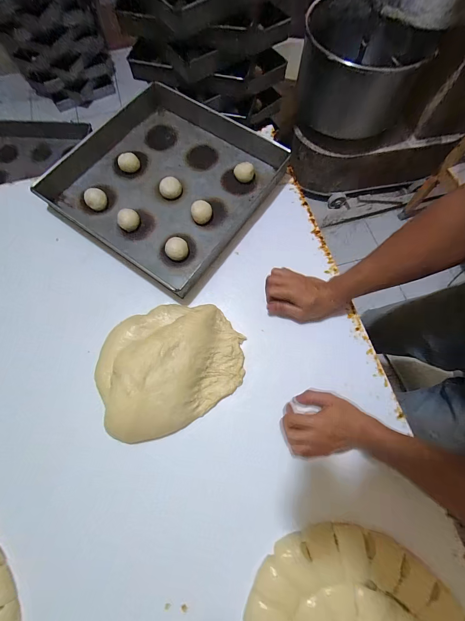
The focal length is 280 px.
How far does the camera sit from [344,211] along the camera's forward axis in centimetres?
156.1

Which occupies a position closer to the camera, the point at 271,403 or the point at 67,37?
the point at 271,403

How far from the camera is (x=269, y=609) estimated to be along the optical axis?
399mm

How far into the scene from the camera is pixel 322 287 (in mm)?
507

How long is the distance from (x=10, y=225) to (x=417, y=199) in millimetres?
1841

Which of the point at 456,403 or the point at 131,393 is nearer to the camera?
the point at 131,393

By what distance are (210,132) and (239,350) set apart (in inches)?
21.77

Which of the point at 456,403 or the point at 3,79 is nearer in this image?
the point at 456,403

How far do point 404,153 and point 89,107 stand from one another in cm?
184.1

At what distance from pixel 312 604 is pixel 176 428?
0.315 metres

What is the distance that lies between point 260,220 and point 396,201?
1369 millimetres

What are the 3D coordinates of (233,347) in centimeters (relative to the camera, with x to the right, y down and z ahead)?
(0.2, 6.9, 52.3)

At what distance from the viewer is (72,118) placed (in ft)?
5.849

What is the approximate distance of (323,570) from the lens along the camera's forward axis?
40.6cm

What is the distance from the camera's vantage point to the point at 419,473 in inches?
14.69

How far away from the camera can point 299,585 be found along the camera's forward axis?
401 mm

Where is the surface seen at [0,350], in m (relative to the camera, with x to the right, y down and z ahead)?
(-0.465, 0.080, 0.554)

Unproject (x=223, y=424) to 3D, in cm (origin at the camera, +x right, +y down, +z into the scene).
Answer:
(-2.0, 24.0, 58.0)

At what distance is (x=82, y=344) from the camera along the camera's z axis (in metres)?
0.584

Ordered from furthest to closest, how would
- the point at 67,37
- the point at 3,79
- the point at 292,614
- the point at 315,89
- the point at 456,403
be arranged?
the point at 3,79 → the point at 67,37 → the point at 315,89 → the point at 456,403 → the point at 292,614

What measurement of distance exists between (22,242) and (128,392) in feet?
1.402

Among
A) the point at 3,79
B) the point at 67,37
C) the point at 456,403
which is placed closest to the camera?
the point at 456,403

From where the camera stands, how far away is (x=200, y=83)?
2.859ft
